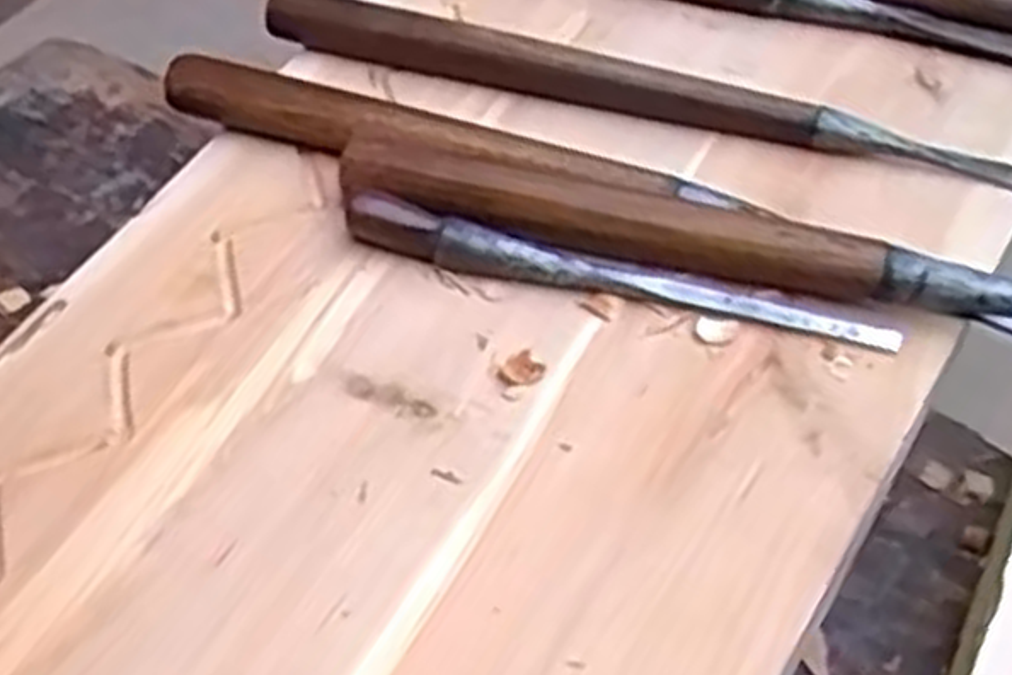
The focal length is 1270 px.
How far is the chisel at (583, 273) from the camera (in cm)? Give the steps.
Edges: (347, 217), (889, 354)
Real size ≈ 14.6 cm
Apparent size = √((889 − 347)² + (354 − 217)²) = 559 px
Depth = focal length × real size / apparent size = 1270 × 14.6 / 559 = 33.2 cm
